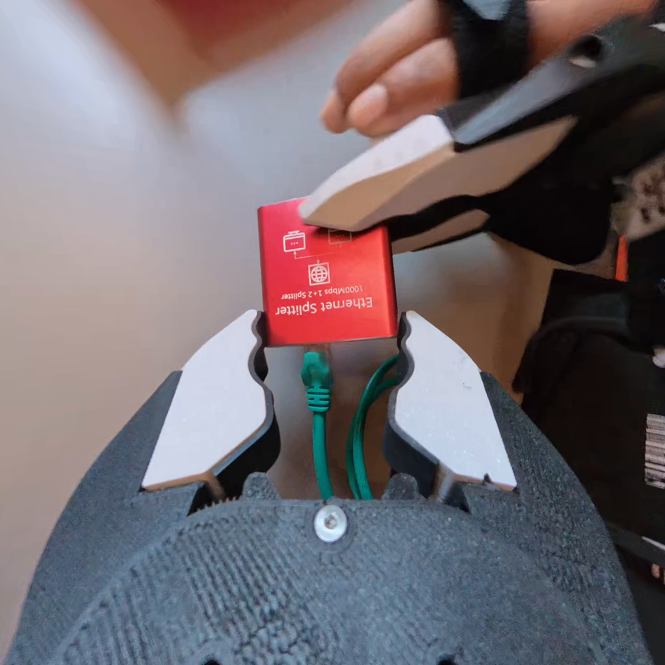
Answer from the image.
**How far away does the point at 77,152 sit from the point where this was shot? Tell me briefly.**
About 15.1 cm.

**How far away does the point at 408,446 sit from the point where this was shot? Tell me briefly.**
About 6.8 cm.

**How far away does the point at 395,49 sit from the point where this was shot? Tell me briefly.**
About 9.8 cm.

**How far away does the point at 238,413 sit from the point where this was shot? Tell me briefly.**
About 7.5 cm.

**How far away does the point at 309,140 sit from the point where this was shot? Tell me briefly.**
About 19.7 cm.

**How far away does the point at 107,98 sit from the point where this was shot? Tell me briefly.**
About 15.7 cm.

